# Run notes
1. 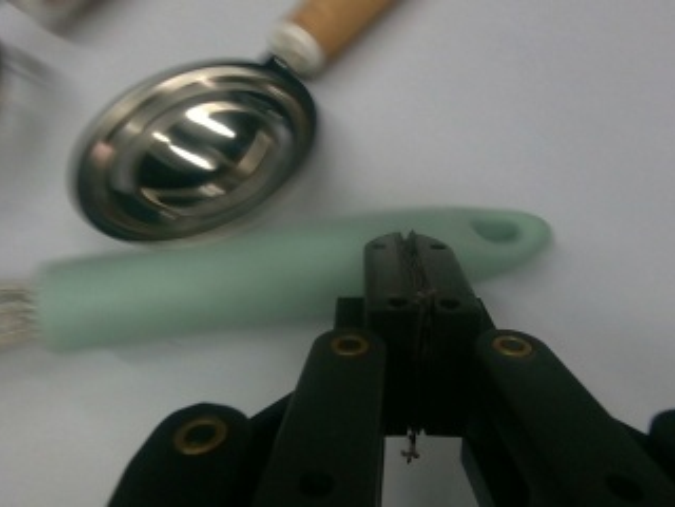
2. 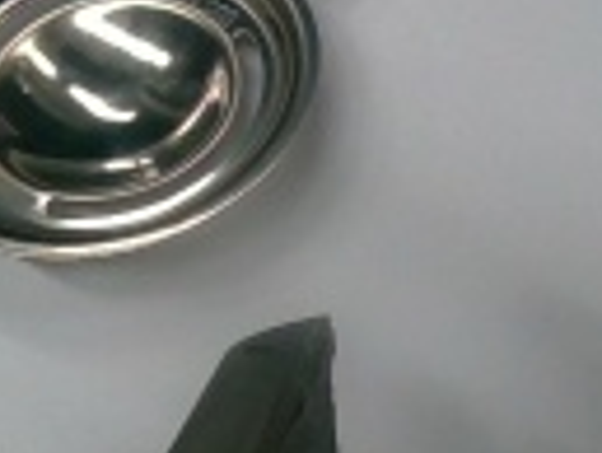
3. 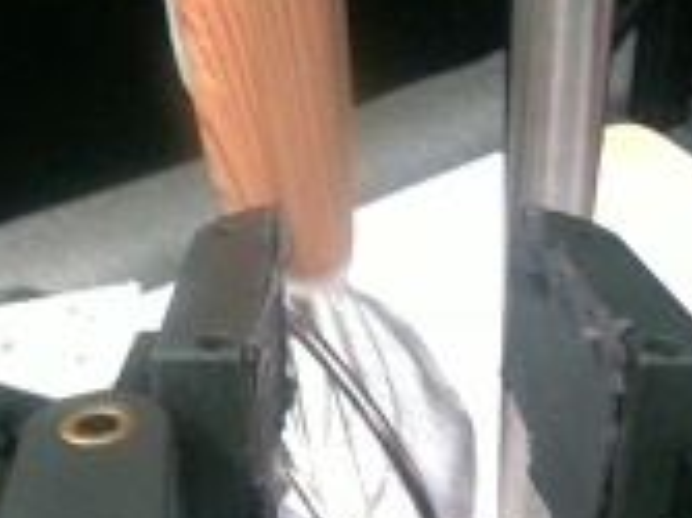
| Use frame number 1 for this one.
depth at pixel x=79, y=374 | 0.122 m. |
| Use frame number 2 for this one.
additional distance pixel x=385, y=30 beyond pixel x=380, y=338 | 0.032 m. |
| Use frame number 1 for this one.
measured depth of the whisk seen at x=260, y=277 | 0.123 m. |
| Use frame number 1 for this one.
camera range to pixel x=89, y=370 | 0.123 m. |
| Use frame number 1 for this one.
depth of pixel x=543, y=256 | 0.134 m. |
